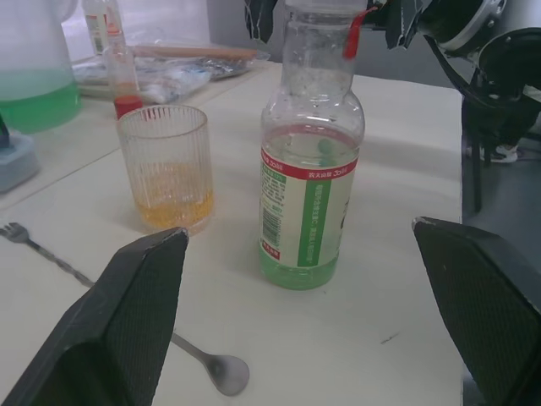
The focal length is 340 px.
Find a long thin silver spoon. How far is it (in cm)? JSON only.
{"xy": [228, 371], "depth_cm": 19.0}
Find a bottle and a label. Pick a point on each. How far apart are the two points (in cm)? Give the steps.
Bottle: pixel (313, 118), depth ≈ 19.2 cm
Label: pixel (303, 207), depth ≈ 21.1 cm
Difference in the image plane ≈ 5.1 cm
Depth difference = 21.1 − 19.2 = 1.9 cm
Distance = √(difference in the image plane² + depth difference²) = √(5.1² + 1.9²) = 5.4 cm
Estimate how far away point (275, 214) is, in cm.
22.3
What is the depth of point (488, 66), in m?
0.297
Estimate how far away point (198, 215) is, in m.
0.288
